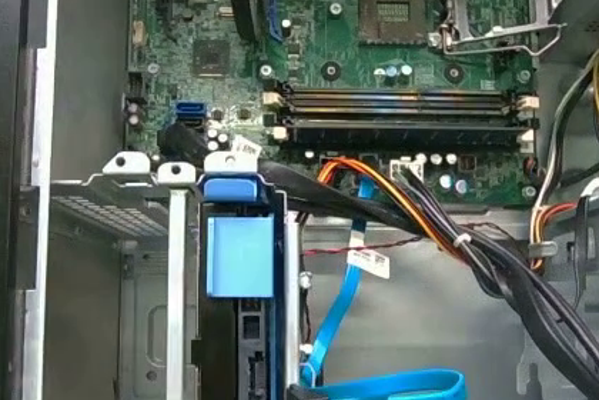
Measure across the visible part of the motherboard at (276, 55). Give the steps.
Real span ≈ 24.2 cm
Edges: (129, 55), (531, 55)
Span in pixels = 531 − 129 = 402 px
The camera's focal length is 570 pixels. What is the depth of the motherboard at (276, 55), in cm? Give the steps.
Distance = focal length × real span / span in pixels = 570 × 24.2 / 402 = 34.3 cm
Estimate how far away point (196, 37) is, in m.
0.34
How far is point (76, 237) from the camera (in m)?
0.27
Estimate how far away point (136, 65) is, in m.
0.33
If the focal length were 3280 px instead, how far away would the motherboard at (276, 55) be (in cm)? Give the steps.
Distance = focal length × real span / span in pixels = 3280 × 24.2 / 402 = 197.5 cm
